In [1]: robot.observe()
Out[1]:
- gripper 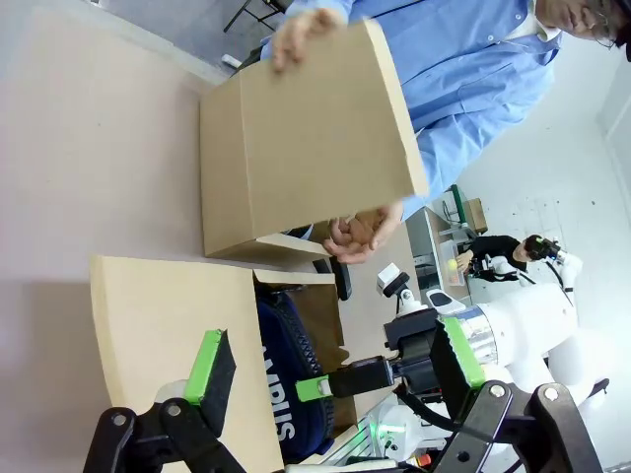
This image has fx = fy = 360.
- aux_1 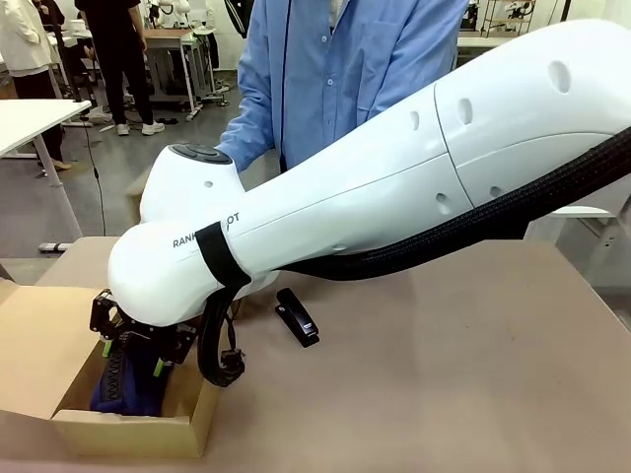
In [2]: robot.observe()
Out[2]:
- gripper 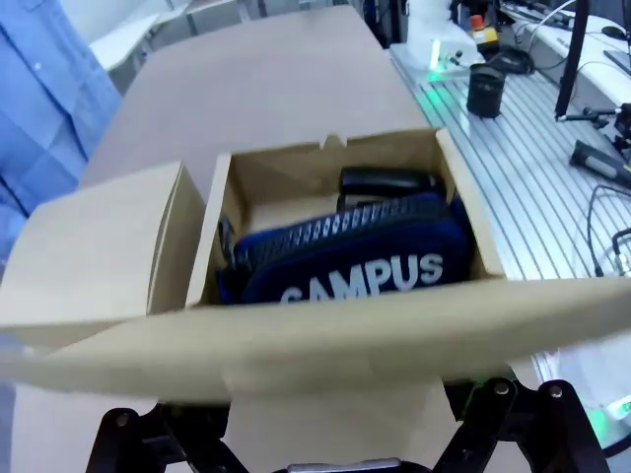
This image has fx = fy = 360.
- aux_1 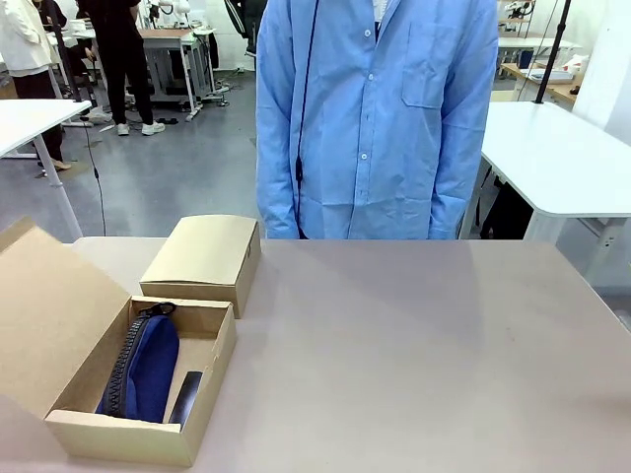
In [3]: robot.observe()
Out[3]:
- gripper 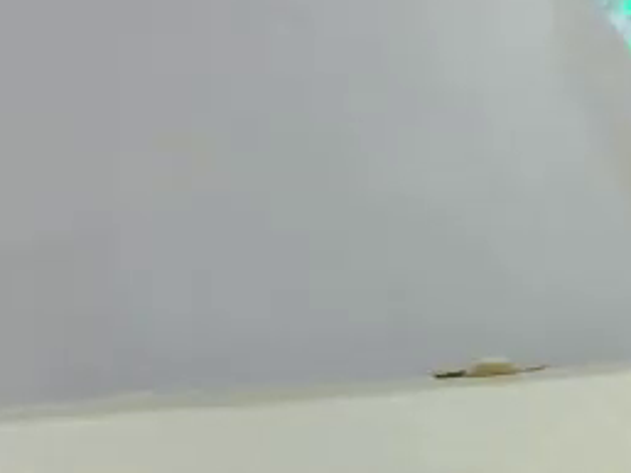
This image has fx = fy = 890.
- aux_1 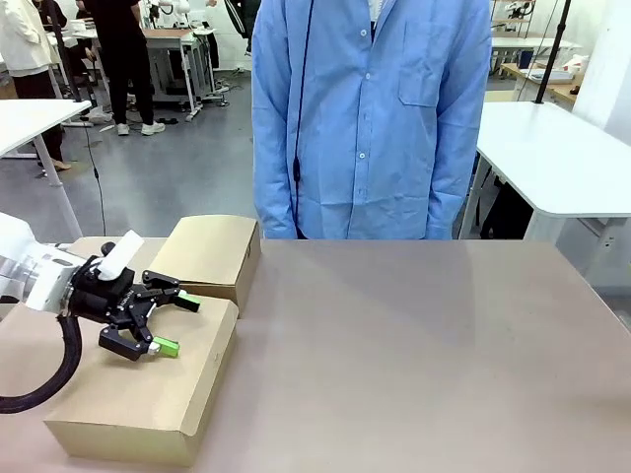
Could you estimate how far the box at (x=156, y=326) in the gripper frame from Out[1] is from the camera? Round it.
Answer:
24 cm
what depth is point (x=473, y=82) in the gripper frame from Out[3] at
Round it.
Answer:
40 cm
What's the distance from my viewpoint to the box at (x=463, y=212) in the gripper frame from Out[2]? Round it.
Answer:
29 cm
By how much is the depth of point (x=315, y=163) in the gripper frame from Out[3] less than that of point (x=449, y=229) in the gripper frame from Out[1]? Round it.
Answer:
182 cm
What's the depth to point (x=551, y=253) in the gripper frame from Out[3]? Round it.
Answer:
32 cm
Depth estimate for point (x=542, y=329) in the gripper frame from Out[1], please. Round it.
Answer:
35 cm
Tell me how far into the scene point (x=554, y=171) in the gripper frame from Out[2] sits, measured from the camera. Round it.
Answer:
58 cm
